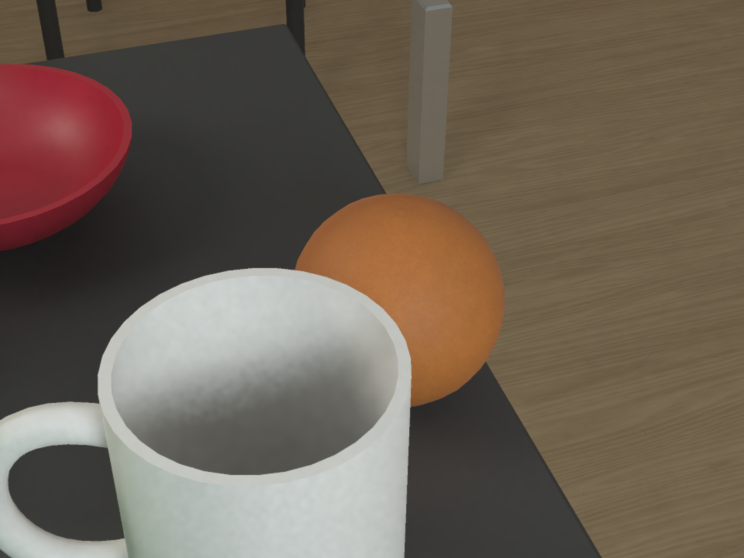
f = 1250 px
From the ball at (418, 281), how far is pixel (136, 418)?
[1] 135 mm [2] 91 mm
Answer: 2
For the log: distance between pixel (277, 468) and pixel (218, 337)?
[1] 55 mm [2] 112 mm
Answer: 1
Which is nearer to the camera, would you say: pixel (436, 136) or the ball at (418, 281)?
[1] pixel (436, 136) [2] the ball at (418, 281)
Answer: 2
